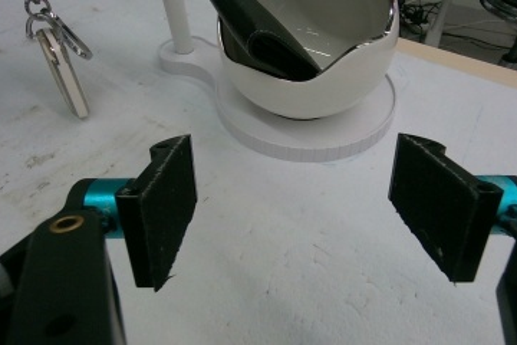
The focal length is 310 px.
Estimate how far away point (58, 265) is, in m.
0.059
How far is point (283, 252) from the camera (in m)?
0.201
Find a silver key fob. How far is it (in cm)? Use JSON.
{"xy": [56, 53], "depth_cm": 24.2}
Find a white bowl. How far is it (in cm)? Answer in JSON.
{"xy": [345, 32], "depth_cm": 28.0}
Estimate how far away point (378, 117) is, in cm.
26.7
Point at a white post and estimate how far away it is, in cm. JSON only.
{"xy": [178, 19], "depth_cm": 30.7}
